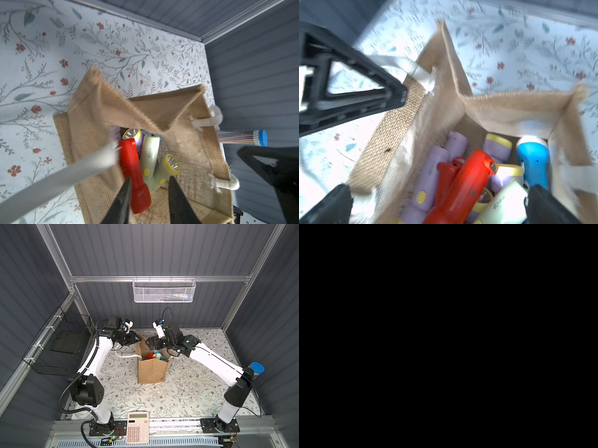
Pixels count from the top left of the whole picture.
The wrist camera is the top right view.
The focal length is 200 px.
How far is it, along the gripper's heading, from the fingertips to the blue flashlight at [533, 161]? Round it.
14 cm
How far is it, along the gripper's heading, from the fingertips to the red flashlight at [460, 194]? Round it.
9 cm
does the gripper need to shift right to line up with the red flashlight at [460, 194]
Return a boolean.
True
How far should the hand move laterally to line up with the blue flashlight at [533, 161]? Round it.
13 cm to the right
